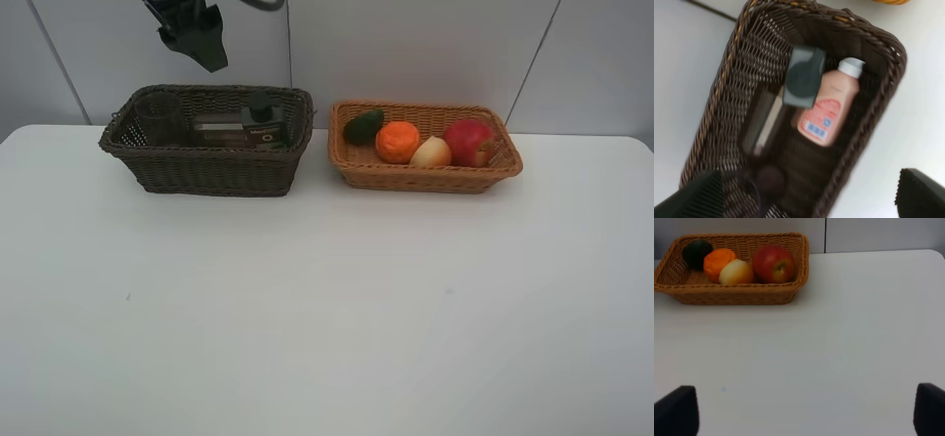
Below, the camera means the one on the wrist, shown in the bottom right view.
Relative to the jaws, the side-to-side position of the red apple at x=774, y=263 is 5 cm left.
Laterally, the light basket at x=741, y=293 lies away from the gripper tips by 11 cm left.
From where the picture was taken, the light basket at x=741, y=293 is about 50 cm away.
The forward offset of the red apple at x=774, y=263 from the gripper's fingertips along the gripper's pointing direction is 43 cm.
